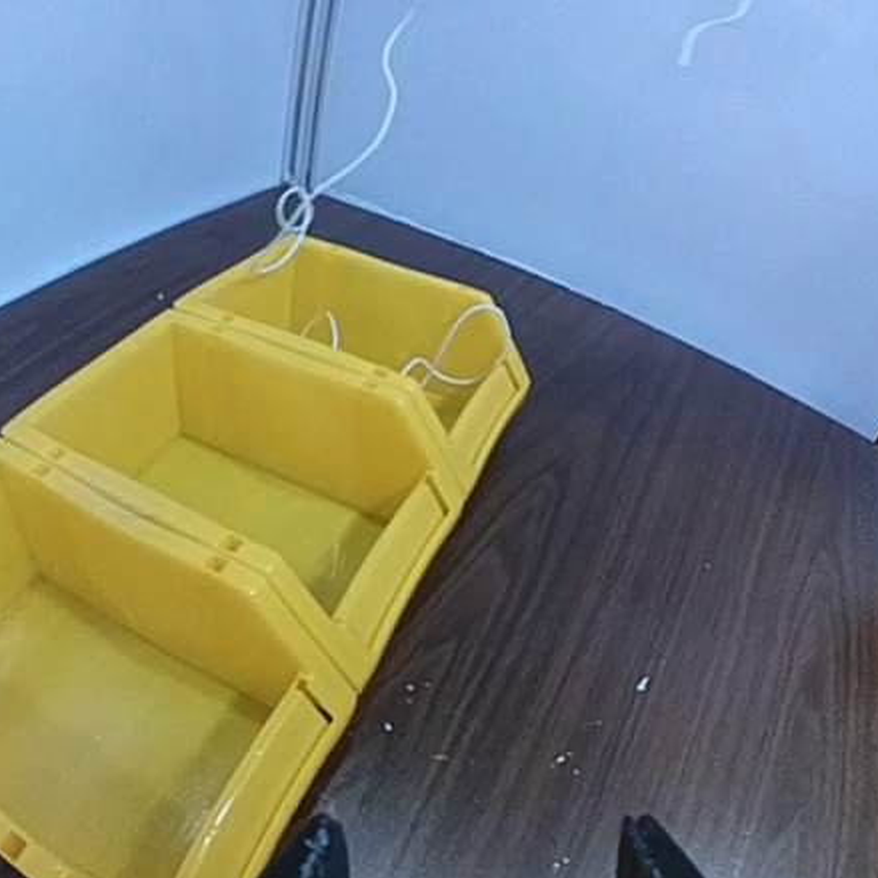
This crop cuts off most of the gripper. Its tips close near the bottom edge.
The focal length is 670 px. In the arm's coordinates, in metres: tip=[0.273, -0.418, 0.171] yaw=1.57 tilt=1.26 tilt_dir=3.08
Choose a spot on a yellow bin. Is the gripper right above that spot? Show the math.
Yellow bin: pixel (105, 691)
Where the gripper would land: below the image
Offset right in the image ≈ -0.131 m
Offset up in the image ≈ 0.093 m
Image right, in the arm's axes = (cos(yaw), sin(yaw)) = (cos(1.57), sin(1.57)) = (0.001, 1.000)
Image up, in the arm's axes = (-sin(yaw), cos(yaw)) = (-1.000, 0.001)
Move = offset right · image right + offset up · image up = -0.131 · (0.001, 1.000) + 0.093 · (-1.000, 0.001) = (-0.093, -0.131) m
Goal = tip + move = (0.273, -0.418) + (-0.093, -0.131) = (0.180, -0.549) m
Length of the move = √((-0.093)² + (-0.131)²) = 0.161 m
Lined up (within 0.02 m)? 0.161 ≥ 0.02, so no
